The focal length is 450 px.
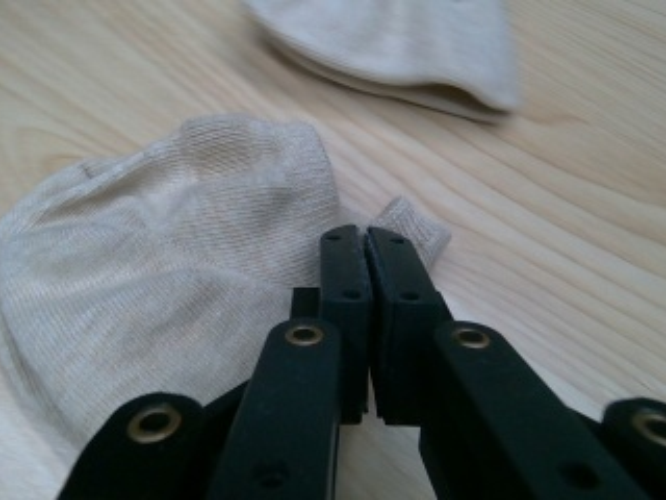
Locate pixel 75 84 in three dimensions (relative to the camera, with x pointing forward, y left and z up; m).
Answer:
(0.142, 0.082, 0.053)

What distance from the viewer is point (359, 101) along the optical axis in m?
0.149

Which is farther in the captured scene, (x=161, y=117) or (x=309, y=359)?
(x=161, y=117)

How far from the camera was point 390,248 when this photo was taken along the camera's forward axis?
9.0 cm

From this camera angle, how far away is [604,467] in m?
0.048

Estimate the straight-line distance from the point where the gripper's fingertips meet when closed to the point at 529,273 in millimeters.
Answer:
48

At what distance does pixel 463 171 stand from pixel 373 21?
2.11 inches

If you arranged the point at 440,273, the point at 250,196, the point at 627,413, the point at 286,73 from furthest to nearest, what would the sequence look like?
1. the point at 286,73
2. the point at 440,273
3. the point at 250,196
4. the point at 627,413

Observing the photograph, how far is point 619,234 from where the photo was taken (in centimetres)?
13.3

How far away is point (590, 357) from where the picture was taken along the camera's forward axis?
0.114 meters

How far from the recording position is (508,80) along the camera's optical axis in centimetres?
14.1

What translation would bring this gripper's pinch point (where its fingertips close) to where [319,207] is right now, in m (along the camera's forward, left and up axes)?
(-0.012, 0.010, 0.016)

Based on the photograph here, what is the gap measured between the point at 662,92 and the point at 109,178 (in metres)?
0.185

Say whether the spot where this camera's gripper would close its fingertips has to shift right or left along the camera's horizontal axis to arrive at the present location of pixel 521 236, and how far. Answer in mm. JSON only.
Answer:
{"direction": "right", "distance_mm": 47}

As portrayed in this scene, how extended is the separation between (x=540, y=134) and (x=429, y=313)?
0.103 metres

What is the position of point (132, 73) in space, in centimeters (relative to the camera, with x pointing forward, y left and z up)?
(14.6, 6.6, 5.8)

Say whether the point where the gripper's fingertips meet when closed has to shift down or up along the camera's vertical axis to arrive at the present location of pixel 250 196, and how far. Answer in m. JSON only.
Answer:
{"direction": "up", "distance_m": 0.018}

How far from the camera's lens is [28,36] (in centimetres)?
15.0

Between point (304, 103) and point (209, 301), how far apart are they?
0.082m

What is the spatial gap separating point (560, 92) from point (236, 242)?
0.428 ft

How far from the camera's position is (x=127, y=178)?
0.332 ft

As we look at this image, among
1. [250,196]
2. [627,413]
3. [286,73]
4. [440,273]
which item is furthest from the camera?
[286,73]

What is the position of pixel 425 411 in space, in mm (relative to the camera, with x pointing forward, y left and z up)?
(75, -15, -27)

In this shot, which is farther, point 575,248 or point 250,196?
point 575,248

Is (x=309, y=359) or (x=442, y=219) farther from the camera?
(x=442, y=219)

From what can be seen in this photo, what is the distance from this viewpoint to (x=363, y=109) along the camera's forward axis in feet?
0.482

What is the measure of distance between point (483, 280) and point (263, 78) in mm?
95
